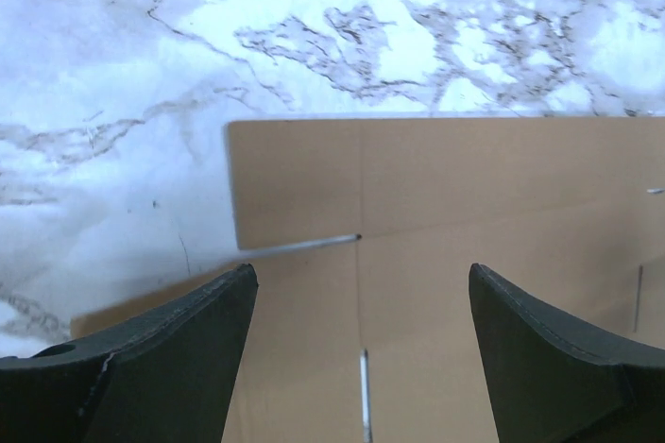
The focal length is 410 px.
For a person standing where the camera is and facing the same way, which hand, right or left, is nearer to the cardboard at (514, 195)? Right
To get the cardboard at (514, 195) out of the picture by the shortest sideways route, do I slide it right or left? Right
